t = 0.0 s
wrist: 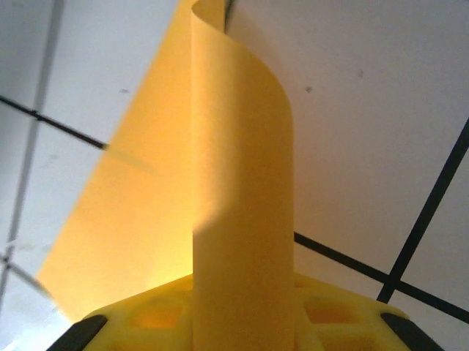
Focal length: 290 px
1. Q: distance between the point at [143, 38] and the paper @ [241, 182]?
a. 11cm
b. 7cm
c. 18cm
a
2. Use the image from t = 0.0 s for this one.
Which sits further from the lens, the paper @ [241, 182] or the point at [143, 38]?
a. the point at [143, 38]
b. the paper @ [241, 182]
a
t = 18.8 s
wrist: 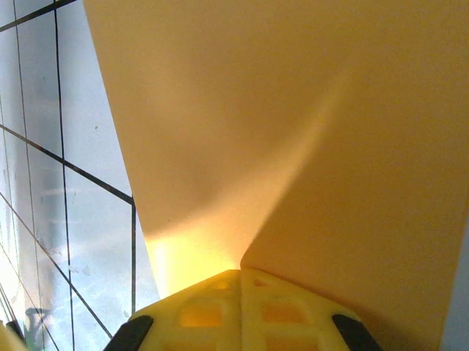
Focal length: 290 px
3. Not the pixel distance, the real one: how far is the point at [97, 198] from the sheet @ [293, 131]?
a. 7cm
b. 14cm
b
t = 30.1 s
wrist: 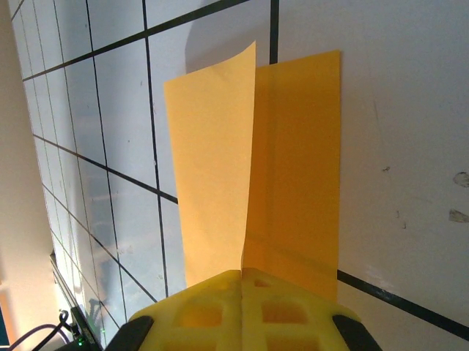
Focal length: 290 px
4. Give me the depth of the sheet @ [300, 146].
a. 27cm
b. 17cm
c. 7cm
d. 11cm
d
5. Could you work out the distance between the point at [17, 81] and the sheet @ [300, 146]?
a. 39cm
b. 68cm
b
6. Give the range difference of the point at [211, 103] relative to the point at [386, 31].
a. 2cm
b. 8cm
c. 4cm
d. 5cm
d
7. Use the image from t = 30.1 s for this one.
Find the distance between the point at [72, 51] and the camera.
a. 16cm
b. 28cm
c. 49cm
b
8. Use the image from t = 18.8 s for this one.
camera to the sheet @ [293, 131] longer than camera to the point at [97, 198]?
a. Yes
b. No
b
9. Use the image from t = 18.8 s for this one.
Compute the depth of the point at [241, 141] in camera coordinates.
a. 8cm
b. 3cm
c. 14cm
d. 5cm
a
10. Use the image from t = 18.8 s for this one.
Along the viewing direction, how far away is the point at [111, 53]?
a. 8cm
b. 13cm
b
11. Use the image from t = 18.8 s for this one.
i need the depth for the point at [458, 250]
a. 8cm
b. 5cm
b
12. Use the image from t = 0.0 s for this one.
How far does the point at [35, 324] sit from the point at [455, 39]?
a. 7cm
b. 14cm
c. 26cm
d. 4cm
c
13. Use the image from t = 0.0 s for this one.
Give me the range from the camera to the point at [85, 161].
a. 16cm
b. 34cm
a
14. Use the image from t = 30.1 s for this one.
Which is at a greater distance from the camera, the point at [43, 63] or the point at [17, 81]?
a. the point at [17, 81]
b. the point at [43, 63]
a
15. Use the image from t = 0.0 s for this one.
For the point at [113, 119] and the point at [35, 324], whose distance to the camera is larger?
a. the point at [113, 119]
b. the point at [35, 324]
b
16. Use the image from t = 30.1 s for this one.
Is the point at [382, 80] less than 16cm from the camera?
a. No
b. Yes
b
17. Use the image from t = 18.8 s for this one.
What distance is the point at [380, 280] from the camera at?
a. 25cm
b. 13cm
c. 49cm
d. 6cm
d
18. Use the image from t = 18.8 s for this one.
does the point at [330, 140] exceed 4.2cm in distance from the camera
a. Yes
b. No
a
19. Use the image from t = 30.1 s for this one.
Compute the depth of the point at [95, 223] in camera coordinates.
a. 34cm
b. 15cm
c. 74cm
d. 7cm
a
